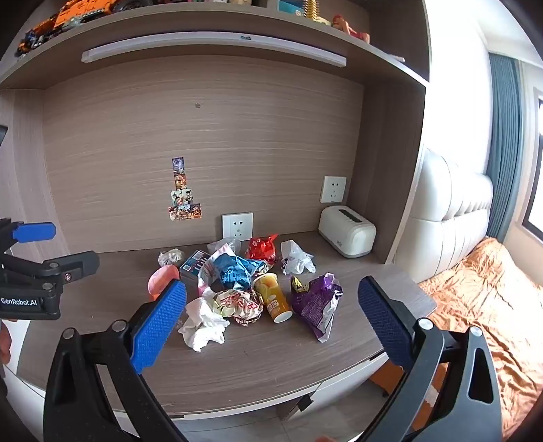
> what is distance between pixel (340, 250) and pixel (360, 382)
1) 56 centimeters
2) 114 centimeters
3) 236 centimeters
1
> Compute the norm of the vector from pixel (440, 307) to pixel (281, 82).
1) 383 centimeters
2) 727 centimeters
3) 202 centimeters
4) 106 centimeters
4
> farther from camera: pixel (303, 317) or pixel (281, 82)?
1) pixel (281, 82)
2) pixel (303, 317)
1
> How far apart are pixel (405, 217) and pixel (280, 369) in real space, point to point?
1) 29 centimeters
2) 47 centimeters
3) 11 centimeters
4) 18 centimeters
2
